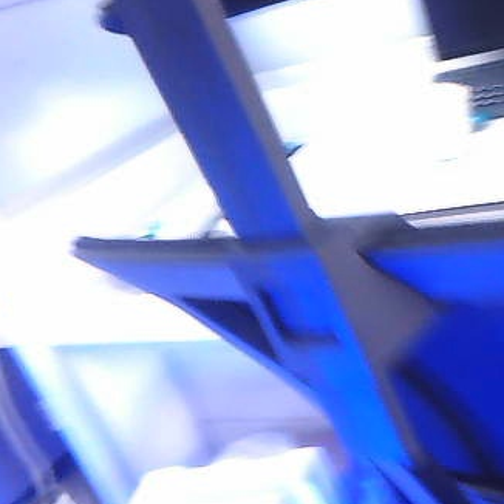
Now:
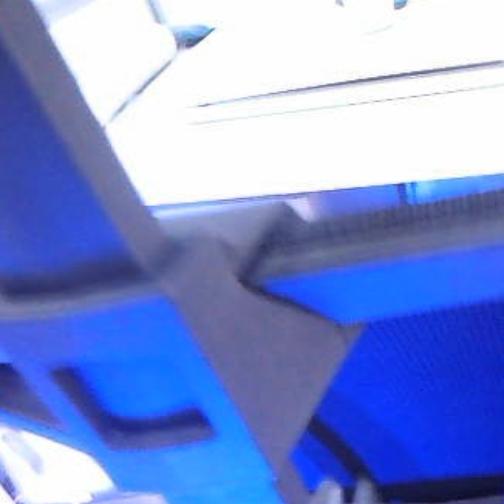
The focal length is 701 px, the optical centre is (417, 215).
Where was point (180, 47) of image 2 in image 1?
hidden
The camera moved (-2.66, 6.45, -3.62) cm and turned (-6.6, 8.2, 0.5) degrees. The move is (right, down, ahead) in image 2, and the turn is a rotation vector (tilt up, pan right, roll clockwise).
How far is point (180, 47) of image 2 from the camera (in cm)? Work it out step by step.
Same point in image 1: hidden, so can't triangulate
Estimated depth ≈ 135.5 cm
